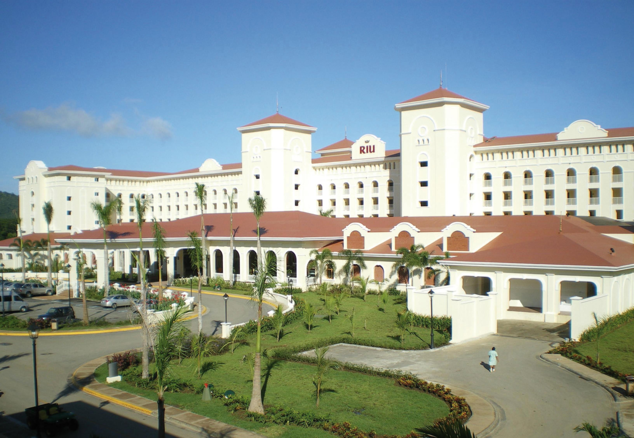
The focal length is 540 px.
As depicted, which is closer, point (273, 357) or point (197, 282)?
point (273, 357)

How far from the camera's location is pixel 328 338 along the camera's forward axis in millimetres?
25312

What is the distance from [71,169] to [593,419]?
242 feet

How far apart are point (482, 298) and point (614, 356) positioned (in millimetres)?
6502

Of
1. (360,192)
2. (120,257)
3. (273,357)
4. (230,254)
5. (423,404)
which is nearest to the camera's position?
(423,404)

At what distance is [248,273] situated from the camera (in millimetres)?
46719

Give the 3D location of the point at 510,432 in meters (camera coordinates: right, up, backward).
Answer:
(5.14, -5.68, -14.35)

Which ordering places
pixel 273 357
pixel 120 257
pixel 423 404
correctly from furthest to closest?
pixel 120 257 > pixel 273 357 > pixel 423 404

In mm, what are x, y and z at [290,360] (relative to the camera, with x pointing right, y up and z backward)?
(-1056, -5720, -21828)

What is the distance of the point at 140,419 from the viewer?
15.8 meters

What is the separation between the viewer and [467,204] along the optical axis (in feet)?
181

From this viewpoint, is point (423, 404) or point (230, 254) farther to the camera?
point (230, 254)

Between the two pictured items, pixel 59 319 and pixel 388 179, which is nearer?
pixel 59 319

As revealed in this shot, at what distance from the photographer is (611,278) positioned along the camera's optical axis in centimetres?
2762

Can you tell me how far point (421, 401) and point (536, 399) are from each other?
3.66 meters

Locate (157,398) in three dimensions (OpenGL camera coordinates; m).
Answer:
(-5.05, -5.67, -17.09)

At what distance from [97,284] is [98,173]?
115ft

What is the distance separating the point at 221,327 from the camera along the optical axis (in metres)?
28.6

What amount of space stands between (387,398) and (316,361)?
4.91m

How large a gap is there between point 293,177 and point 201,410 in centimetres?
4883

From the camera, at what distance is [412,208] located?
5625 centimetres

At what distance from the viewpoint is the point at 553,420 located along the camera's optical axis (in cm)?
1505

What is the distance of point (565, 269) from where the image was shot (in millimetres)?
28172
